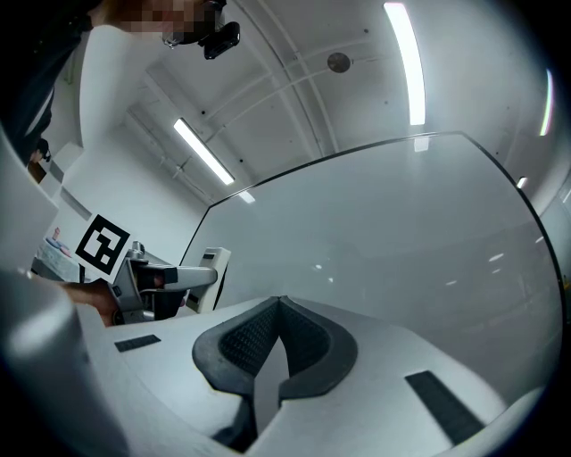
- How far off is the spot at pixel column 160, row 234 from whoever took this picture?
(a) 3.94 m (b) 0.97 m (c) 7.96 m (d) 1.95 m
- d
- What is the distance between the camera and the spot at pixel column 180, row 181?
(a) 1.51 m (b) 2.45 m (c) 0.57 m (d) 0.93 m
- b
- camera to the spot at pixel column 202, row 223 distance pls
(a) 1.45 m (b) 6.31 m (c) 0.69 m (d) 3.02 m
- c
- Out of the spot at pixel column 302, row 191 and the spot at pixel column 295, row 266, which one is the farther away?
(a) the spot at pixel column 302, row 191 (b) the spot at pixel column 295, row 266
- a
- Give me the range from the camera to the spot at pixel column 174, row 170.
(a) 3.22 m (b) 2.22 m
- b
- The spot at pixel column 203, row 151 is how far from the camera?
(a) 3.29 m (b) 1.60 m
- b
